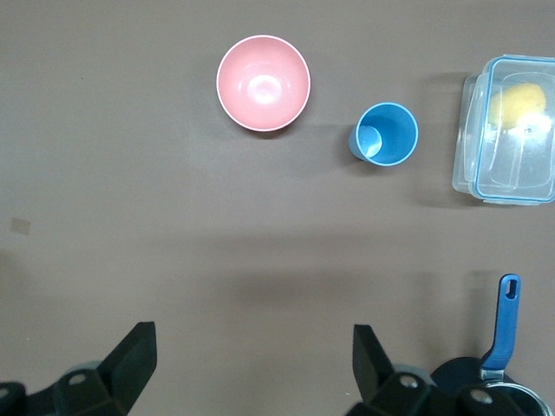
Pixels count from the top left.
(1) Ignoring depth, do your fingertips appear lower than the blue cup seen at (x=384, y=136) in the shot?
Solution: yes
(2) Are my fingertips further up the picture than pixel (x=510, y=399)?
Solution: yes
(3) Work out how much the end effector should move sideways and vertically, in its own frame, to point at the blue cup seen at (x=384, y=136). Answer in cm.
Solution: 18.0 cm to the right, 13.2 cm up
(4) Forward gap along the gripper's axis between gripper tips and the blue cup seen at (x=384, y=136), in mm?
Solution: 381 mm
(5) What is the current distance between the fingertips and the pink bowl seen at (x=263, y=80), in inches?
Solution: 17.4 in
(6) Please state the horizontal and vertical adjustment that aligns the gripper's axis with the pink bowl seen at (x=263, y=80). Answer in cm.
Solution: 1.1 cm to the left, 21.8 cm up
